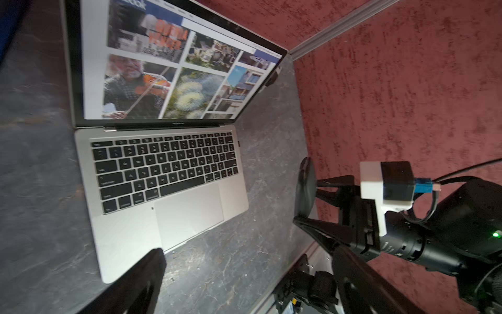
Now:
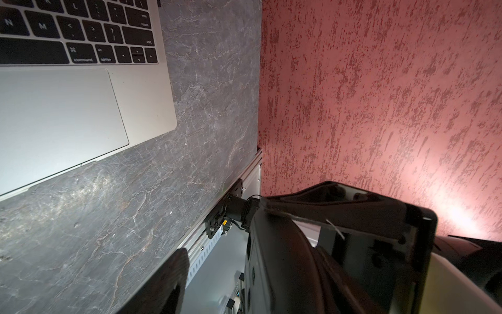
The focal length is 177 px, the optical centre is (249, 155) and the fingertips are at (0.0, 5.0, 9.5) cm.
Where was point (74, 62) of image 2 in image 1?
[206, 182]
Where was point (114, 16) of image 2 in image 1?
[221, 158]
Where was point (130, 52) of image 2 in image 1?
[226, 171]
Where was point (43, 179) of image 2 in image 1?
[189, 238]
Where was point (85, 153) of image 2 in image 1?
[206, 224]
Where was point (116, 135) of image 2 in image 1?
[218, 214]
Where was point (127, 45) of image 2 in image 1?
[225, 169]
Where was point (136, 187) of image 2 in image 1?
[225, 249]
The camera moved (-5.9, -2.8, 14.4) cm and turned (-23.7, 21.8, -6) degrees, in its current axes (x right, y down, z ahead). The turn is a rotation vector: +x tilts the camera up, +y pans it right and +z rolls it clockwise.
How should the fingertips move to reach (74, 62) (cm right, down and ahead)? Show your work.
In image 1: (206, 182)
Lens distortion: small
With the camera's turn undone = (206, 182) rotated by (23.7, -21.8, 6) degrees = (120, 94)
Disparity in x = 120 - 74 = 46 px
Pixels from centre = 120 - 249 = -129 px
Depth = (focal length * move right - pixels from centre * move ahead) / disparity = (177 * (-5.9) - (-129) * 14.4) / 46 = (-1044.3 - (-1857.6)) / 46 = 813.3 / 46 = 17.7 cm
Right of the camera ~ -17.6 cm
Down from the camera ~ -8.8 cm
From the fingertips = (right, down, depth) - fingertips = (-17.6, -8.8, 17.7) - (0.0, 5.0, 9.5) = (-17.6, -13.8, 8.2) cm
If I closed now, would that point be between the fingertips? no
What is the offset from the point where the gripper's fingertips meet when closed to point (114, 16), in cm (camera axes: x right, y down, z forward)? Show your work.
In image 1: (221, 158)
Lens distortion: small, but non-square pixels can throw off triangulation
Estimated depth ~ 19.1 cm
Right of the camera ~ -14.6 cm
Down from the camera ~ -14.2 cm
From the fingertips = (right, down, depth) - fingertips = (-14.6, -14.2, 19.1) - (0.0, 5.0, 9.5) = (-14.6, -19.2, 9.6) cm
If I closed now, would that point be between the fingertips? no
